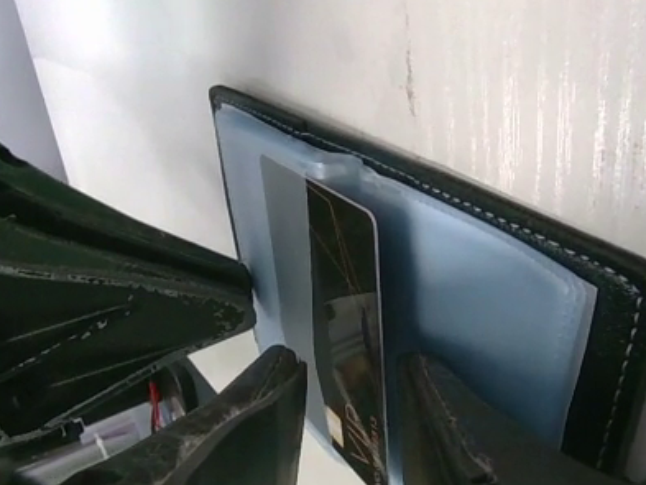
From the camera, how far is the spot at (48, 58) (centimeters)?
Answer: 52.6cm.
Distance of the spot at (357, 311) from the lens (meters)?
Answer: 0.145m.
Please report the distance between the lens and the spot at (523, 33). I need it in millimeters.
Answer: 100mm.
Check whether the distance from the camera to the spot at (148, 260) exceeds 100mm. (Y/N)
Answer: Y.
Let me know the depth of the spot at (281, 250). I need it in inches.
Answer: 6.9in.
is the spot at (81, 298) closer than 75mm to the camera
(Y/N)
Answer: N.
